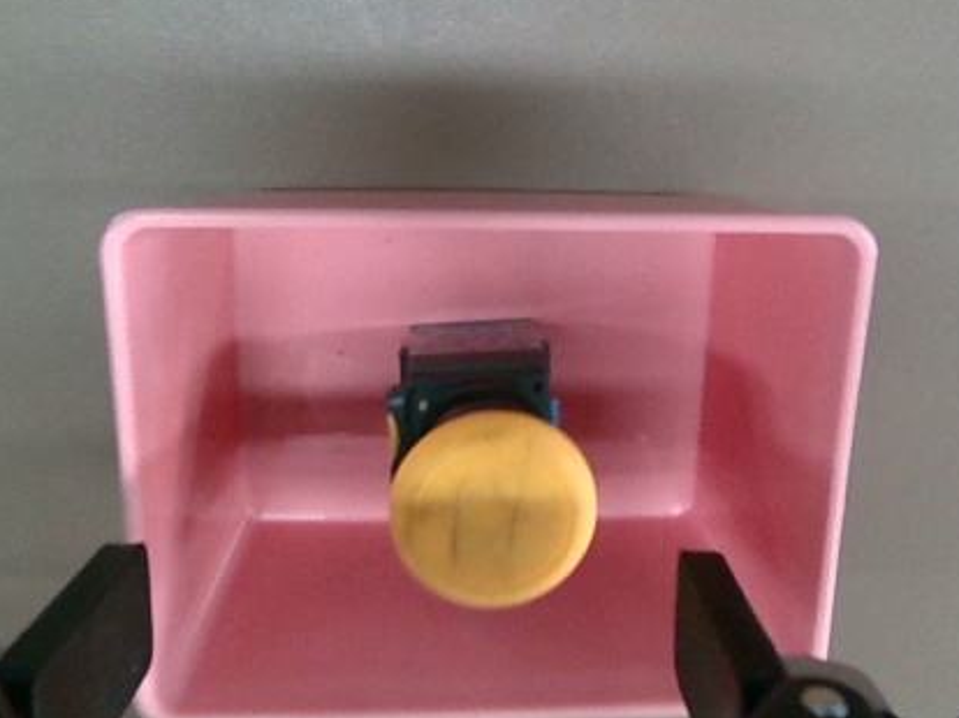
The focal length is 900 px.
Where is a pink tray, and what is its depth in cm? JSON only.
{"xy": [709, 330], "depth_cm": 24.4}
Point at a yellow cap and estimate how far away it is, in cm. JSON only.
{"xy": [492, 492], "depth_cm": 16.4}
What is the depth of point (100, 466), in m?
0.242
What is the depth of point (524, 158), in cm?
23.3
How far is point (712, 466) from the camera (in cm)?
24.6
